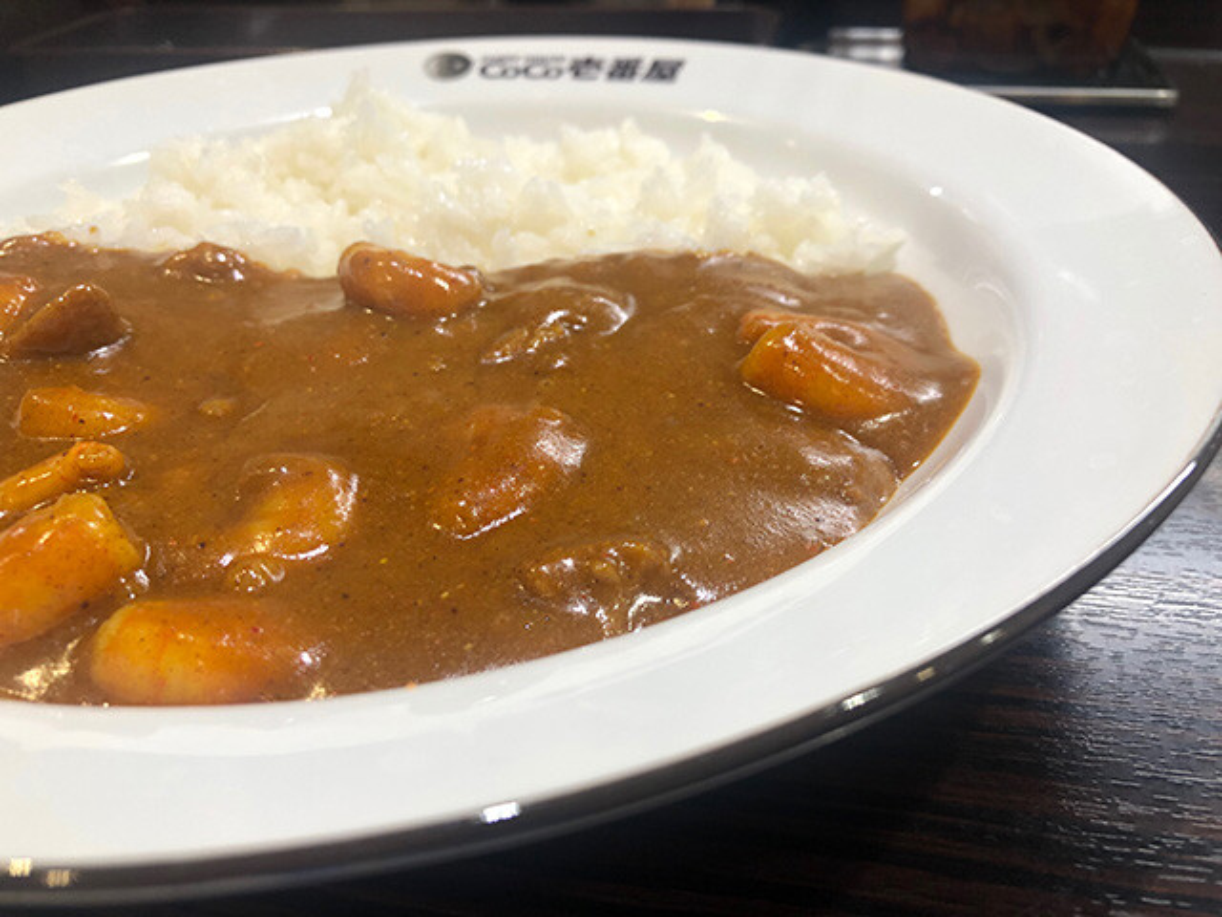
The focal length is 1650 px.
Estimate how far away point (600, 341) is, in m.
0.328
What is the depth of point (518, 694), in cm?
24.1
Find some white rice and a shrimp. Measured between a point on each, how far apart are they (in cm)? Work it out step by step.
White rice: pixel (466, 195), depth ≈ 38.9 cm
Shrimp: pixel (201, 652), depth ≈ 25.9 cm
Difference in the image plane ≈ 9.7 cm
Depth difference = 38.9 - 25.9 = 13.0 cm
Total distance = √(difference in the image plane² + depth difference²) = √(9.7² + 13.0²) = 16.2 cm
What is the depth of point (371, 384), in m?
0.316
